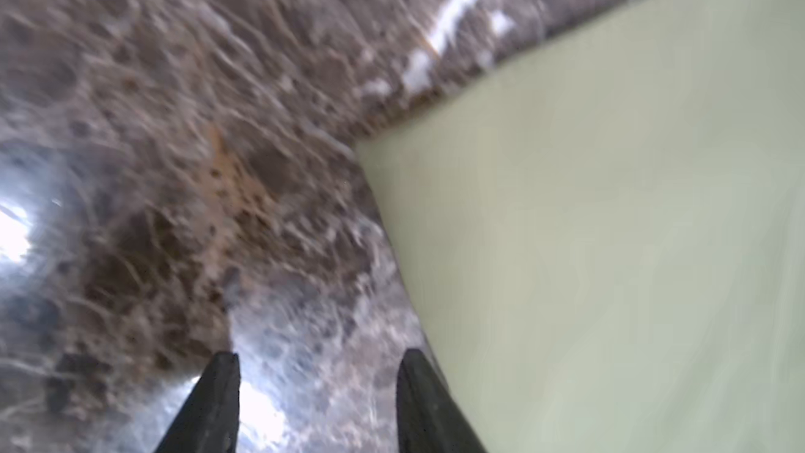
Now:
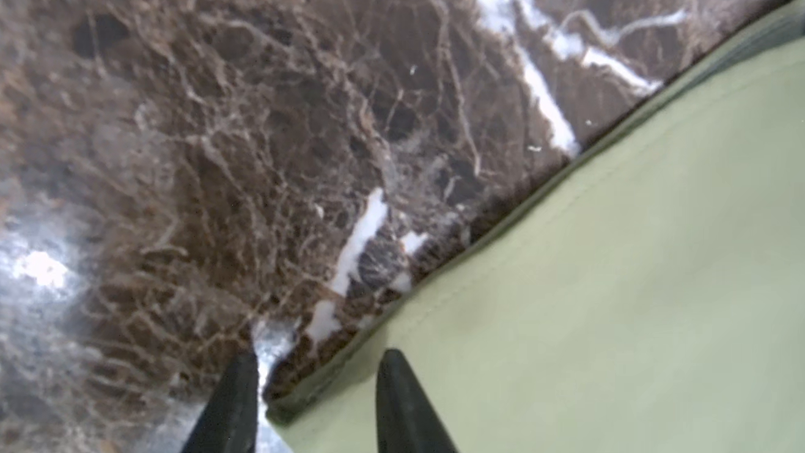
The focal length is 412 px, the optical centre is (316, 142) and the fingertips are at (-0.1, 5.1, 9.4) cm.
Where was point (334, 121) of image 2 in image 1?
out of view
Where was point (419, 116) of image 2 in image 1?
out of view
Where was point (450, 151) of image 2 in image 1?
out of view
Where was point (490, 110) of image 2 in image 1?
out of view
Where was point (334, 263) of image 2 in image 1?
[435, 16]
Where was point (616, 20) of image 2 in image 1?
out of view
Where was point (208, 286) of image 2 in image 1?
out of view
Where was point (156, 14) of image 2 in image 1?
out of view
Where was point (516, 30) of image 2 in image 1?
out of view
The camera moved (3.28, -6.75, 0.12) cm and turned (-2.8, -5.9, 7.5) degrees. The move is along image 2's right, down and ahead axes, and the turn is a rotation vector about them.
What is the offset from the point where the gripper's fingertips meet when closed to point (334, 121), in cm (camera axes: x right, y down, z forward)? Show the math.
Same point in image 1: out of view, so can't triangulate
Depth ≈ 9.4 cm
Right of the camera = (x - centre x) × depth / focal length = (334 - 316) × 9.4 / 412 = 0.4 cm
Down from the camera = (y - centre y) × depth / focal length = (121 - 142) × 9.4 / 412 = -0.5 cm
Offset = (right, down, depth) - fingertips = (0.4, -0.5, 9.4) - (-0.1, 5.1, 9.4) = (0.5, -5.6, 0.0) cm
Between the fingers? no
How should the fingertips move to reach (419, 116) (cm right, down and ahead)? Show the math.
Same point in image 1: out of view, so can't triangulate
Depth ≈ 10.0 cm
Right of the camera = (x - centre x) × depth / focal length = (419 - 316) × 10.0 / 412 = 2.5 cm
Down from the camera = (y - centre y) × depth / focal length = (116 - 142) × 10.0 / 412 = -0.6 cm
Offset = (right, down, depth) - fingertips = (2.5, -0.6, 10.0) - (-0.1, 5.1, 9.4) = (2.6, -5.7, 0.6) cm
Between the fingers? no
